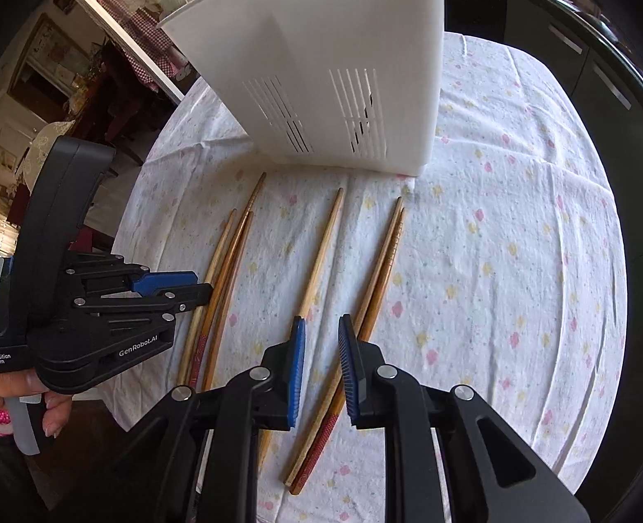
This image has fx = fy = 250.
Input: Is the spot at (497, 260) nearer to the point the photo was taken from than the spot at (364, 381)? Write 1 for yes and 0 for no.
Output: 0
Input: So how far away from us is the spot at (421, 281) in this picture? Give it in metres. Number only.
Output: 0.157
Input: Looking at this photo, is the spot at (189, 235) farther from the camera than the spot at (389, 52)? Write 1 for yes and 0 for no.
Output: 1
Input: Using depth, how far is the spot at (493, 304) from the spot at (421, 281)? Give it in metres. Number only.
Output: 0.054
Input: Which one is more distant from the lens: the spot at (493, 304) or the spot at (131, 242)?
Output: spot at (131, 242)
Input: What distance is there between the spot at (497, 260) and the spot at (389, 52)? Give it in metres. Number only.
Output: 0.145
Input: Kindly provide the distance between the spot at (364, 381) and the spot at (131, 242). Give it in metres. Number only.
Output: 0.314
